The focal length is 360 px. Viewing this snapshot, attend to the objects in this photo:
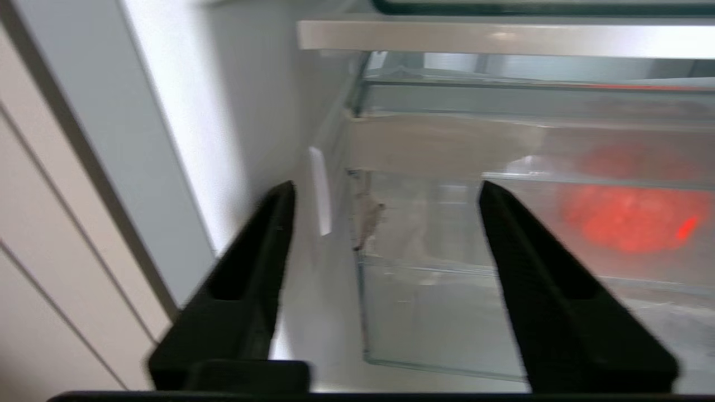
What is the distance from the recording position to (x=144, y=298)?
20.5 centimetres

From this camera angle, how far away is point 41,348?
0.258 meters

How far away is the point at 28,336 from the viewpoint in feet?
0.818

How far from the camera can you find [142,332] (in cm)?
22.3

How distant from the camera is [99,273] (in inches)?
7.43

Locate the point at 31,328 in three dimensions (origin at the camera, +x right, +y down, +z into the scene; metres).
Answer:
(-0.214, 0.087, 0.241)

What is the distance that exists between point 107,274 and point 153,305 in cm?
3.2

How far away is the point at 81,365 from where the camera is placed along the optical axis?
26.9cm

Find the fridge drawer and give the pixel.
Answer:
(447, 312)

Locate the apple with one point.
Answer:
[631, 218]

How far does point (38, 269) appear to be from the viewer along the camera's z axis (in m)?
0.194

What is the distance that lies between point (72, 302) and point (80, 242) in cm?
6.6

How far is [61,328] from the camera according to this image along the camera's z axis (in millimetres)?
235

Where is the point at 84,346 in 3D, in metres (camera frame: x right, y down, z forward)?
(-0.185, 0.102, 0.248)
